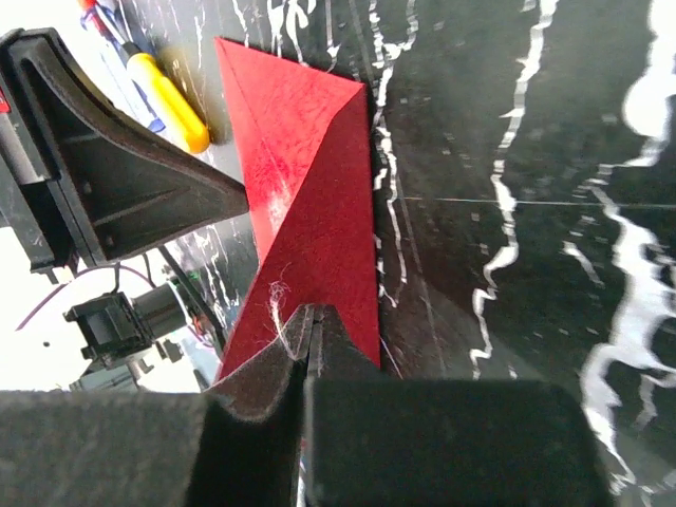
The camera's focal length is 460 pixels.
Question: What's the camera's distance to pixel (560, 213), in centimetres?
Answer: The depth is 10.2 centimetres.

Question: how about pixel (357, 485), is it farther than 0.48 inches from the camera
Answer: Yes

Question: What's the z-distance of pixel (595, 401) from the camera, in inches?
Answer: About 4.6 inches.

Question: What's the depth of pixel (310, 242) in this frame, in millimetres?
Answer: Close to 154 millimetres.

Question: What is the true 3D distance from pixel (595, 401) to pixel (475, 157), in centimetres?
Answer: My estimate is 6.9 centimetres.

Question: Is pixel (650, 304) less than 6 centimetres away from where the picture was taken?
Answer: No

